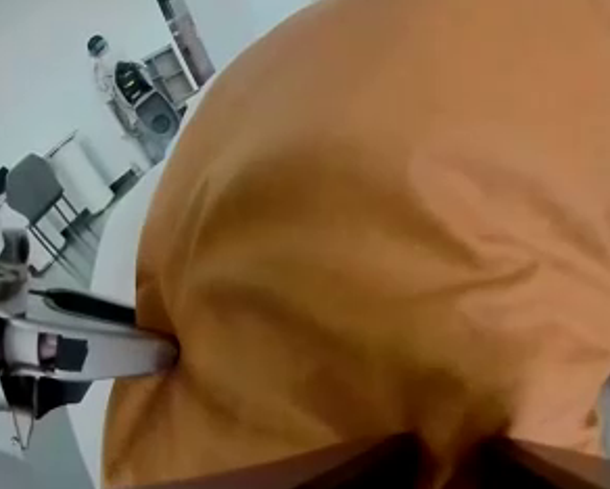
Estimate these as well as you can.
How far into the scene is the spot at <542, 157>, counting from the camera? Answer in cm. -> 8.6 cm.
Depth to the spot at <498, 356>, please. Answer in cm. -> 7.7 cm.
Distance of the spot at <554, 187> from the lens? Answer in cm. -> 8.3 cm.
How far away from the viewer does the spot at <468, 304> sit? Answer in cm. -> 8.5 cm.
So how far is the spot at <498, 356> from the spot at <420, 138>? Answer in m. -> 0.077 m.
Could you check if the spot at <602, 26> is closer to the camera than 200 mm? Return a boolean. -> True
